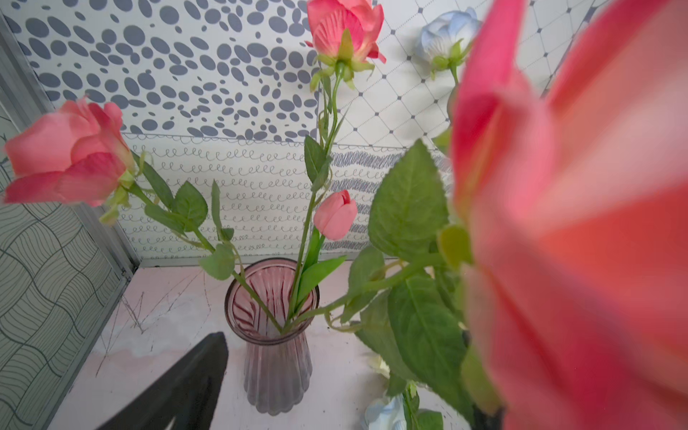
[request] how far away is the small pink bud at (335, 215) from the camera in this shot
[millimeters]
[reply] About 225 millimeters.
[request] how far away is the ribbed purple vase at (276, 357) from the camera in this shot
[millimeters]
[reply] About 274 millimeters.
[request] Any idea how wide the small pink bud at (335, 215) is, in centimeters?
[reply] Approximately 3.5 centimeters.
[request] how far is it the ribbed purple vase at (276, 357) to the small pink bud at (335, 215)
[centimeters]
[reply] Roughly 17.3 centimeters in a straight line.
